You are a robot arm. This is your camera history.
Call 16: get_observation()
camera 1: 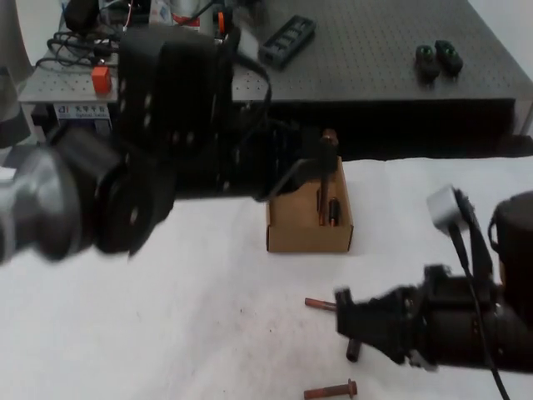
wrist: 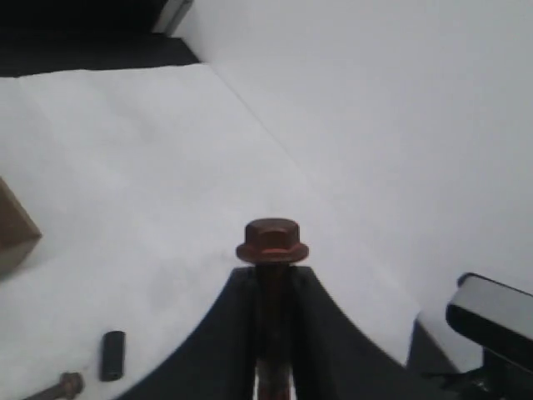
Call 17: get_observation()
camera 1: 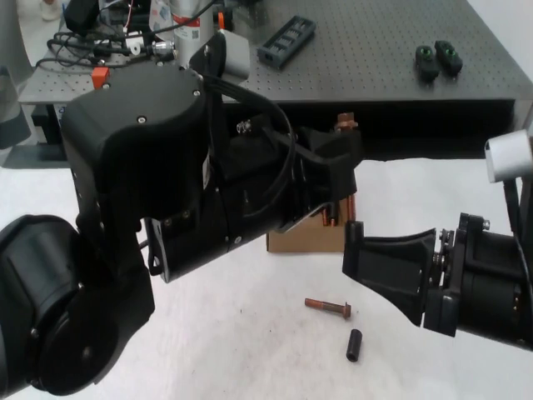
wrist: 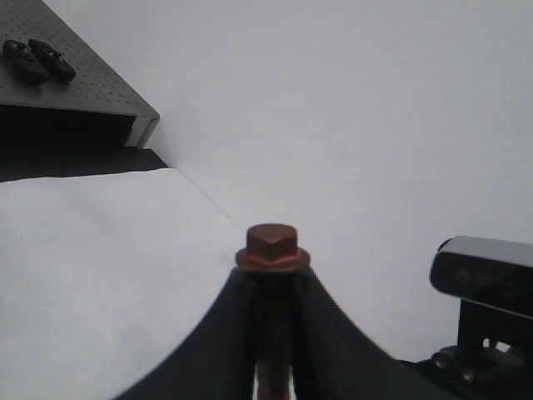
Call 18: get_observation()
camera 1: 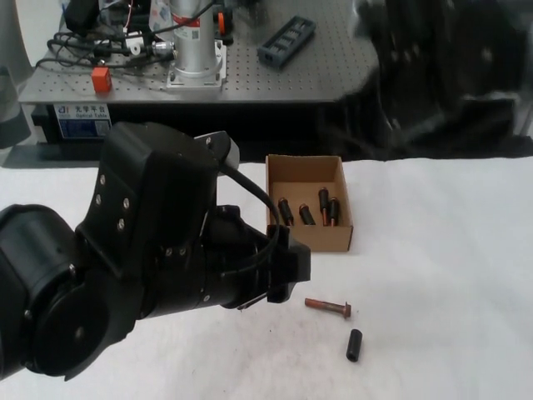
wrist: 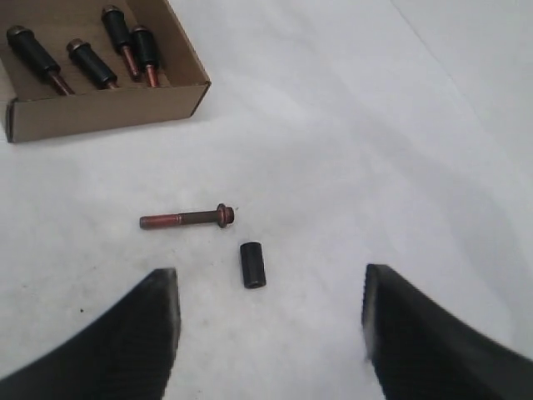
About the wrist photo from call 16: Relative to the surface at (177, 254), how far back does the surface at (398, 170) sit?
Approximately 20.0 cm
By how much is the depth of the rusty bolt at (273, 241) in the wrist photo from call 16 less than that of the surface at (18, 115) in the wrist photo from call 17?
45.7 cm
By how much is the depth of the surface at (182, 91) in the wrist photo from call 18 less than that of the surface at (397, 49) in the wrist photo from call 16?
24.8 cm
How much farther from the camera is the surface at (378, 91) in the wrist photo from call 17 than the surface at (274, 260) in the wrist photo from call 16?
49.2 cm
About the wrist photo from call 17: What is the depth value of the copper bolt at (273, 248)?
Approximately 10.6 cm
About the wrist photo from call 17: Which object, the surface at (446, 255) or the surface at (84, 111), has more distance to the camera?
The surface at (84, 111)
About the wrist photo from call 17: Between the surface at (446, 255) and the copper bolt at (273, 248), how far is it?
Approximately 14.9 cm
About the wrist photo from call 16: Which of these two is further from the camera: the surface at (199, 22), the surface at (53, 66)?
The surface at (199, 22)
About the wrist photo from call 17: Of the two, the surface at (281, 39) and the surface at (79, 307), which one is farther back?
The surface at (281, 39)
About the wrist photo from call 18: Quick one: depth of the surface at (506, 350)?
Approximately 7.4 cm
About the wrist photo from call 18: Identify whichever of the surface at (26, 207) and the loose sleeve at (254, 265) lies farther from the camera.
The loose sleeve at (254, 265)
